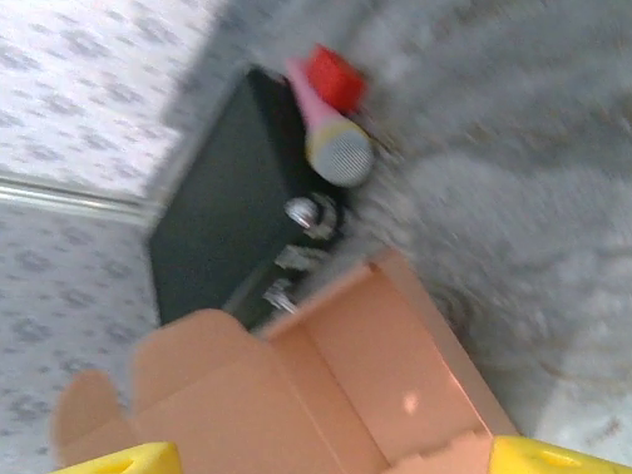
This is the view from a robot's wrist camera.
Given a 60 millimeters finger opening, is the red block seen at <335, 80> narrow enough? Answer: Yes.
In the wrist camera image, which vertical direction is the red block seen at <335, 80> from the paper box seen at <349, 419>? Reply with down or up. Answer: up
